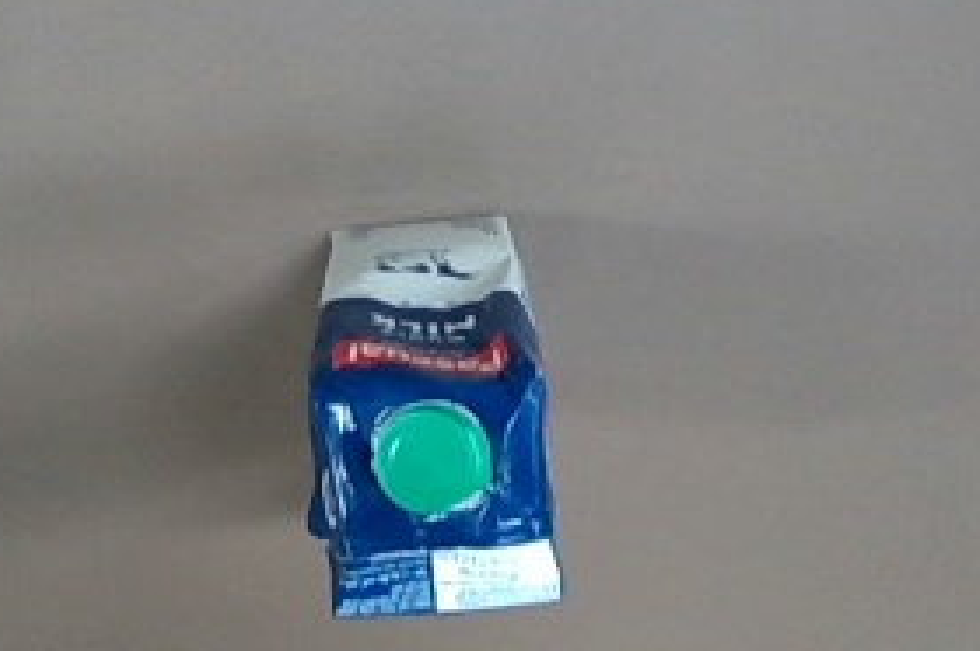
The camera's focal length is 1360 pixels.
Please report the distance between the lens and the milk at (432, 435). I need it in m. Around 0.388 m.
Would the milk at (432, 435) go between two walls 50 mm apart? No.
